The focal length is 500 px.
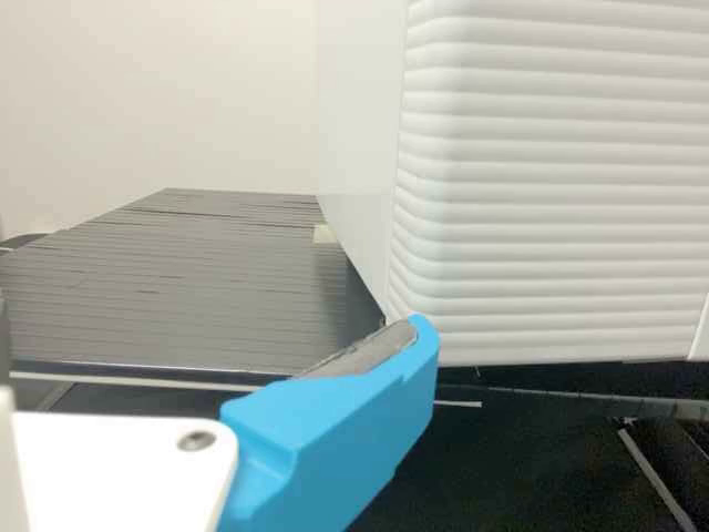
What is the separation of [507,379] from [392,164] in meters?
0.145

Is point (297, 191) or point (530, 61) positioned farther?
point (297, 191)

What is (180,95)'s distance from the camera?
87.1 cm

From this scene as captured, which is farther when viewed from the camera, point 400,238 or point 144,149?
point 144,149

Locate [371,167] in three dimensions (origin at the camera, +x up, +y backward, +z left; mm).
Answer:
(54, -277, -10)

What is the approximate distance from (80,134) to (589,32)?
0.933 meters

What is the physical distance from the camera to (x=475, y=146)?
0.599ft

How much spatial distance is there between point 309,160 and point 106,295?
1.842 feet

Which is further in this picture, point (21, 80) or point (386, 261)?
point (21, 80)

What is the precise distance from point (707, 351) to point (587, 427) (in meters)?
0.330

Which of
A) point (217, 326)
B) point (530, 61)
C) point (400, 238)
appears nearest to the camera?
point (530, 61)

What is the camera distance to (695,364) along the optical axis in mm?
307

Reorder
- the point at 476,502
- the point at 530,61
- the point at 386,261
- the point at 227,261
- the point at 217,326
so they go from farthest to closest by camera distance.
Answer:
the point at 227,261 → the point at 476,502 → the point at 217,326 → the point at 386,261 → the point at 530,61

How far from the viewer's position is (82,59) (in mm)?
858

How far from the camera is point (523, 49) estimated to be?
172 mm

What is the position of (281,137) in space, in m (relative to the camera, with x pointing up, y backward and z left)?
(0.226, -0.889, 0.128)

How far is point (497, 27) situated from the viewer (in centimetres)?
16.9

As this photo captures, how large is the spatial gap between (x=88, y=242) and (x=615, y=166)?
524 millimetres

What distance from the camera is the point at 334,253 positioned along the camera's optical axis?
0.530 metres

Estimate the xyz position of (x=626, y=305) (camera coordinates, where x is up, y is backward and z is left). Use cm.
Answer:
(-1.7, -21.2, -11.5)

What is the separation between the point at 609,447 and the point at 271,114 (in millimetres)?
706

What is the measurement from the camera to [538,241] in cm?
19.8

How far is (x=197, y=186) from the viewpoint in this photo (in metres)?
0.921
